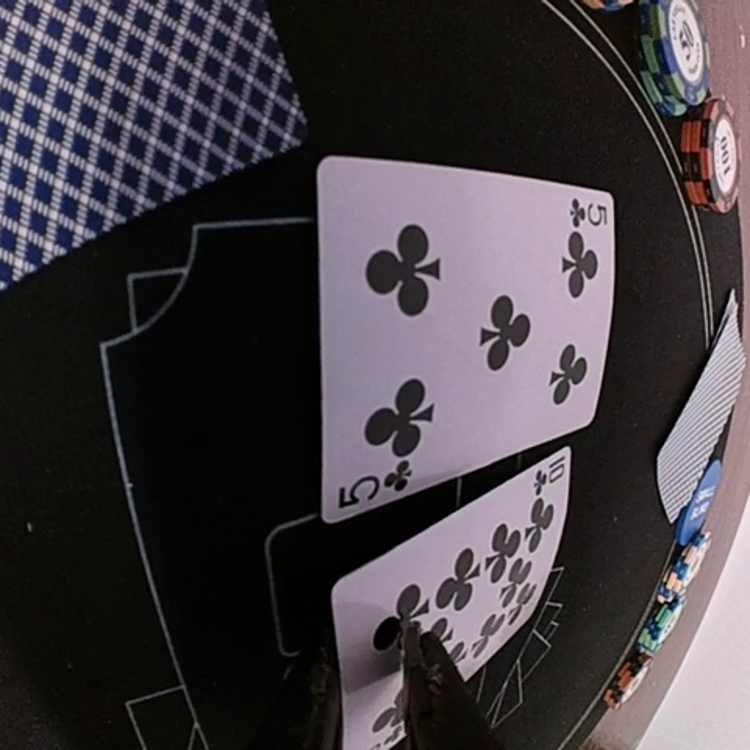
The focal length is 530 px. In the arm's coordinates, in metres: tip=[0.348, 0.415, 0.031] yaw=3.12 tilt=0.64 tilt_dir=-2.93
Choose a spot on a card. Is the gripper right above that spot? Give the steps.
Card: at (469, 280)
Spot straight below the gripper: (369, 649)
Error right in the picture ≈ 0.029 m
Error up in the picture ≈ 0.068 m
Picture right, in the arm's axes = (cos(yaw), sin(yaw)) = (cos(3.12), sin(3.12)) = (-1.000, 0.022)
Picture up, in the arm's axes = (-sin(yaw), cos(yaw)) = (-0.022, -1.000)
Move = error right * picture right + error up * picture up = 0.029 * (-1.000, 0.022) + 0.068 * (-0.022, -1.000) = (-0.030, -0.067) m
Target = tip + move = (0.348, 0.415) + (-0.030, -0.067) = (0.318, 0.348) m
Length of the move = sqrt((-0.030)^2 + (-0.067)^2) = 0.073 m
Lined up (within 0.02 m)? 0.073 >= 0.02, so no
